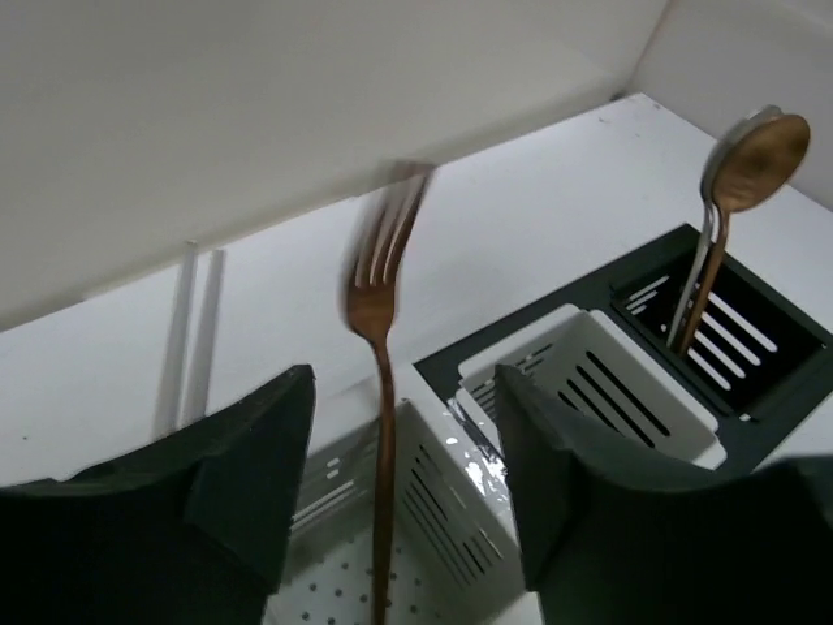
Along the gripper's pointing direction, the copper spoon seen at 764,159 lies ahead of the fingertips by 5.1 inches.
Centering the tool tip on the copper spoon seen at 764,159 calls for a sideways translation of 6.7 inches to the right.
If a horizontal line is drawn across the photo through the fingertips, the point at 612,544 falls below it.
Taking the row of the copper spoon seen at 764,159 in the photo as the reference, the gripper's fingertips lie below it.
